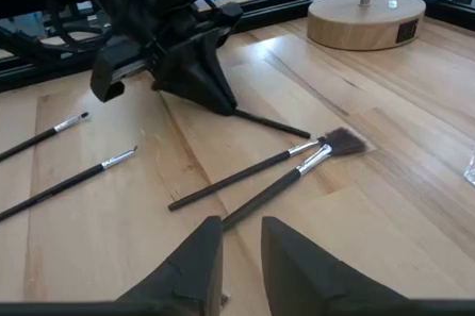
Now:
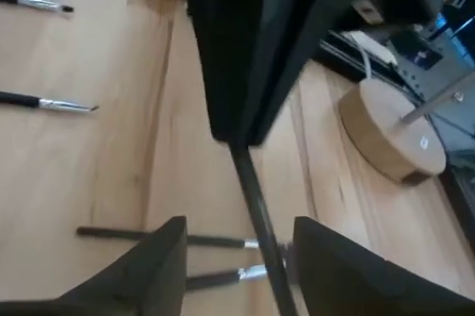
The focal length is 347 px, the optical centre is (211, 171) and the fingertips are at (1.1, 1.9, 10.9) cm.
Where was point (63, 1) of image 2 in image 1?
[79, 113]
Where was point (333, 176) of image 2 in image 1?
[336, 77]
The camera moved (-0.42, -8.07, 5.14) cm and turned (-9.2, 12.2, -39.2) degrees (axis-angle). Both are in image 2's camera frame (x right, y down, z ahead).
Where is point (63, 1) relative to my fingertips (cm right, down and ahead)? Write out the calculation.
In image 1: (79, 113)
Lens distortion: small
Corrected for the turn = (79, 113) rotated by (9.2, -12.2, 39.2) degrees = (81, -61)
Shift in y = -61 - 1 = -62 px
Pixels from centre = -61 - 171 = -232 px
Depth = (focal length * move down - pixels from centre * move ahead) / shift = (347 * (-8.07) - (-232) * 5.14) / (-62) = (-2800.29 - (-1192.48)) / (-62) = -1607.81 / (-62) = 25.9 cm
Right of the camera ≈ -11.2 cm
Down from the camera ≈ -12.9 cm
Offset = (right, down, depth) - fingertips = (-11.2, -12.9, 25.9) - (1.1, 1.9, 10.9) = (-12.3, -14.8, 15.0) cm
Would the fingertips close on that exact spot? no
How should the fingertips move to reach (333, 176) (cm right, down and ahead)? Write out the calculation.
In image 1: (336, 77)
Lens distortion: small
Corrected for the turn = (336, 77) rotated by (9.2, -12.2, 39.2) degrees = (313, 103)
Shift in y = 103 - 176 = -73 px
Pixels from centre = 103 - 171 = -68 px
Depth = (focal length * move down - pixels from centre * move ahead) / shift = (347 * (-8.07) - (-68) * 5.14) / (-73) = (-2800.29 - (-349.52)) / (-73) = -2450.77 / (-73) = 33.6 cm
Right of the camera = (x - centre x) * depth / focal length = (333 - 211) * 33.6 / 347 = 11.8 cm
Down from the camera = (y - centre y) * depth / focal length = (176 - 171) * 33.6 / 347 = 0.5 cm
Offset = (right, down, depth) - fingertips = (11.8, 0.5, 33.6) - (1.1, 1.9, 10.9) = (10.7, -1.4, 22.7) cm
Would the fingertips close on that exact spot? no
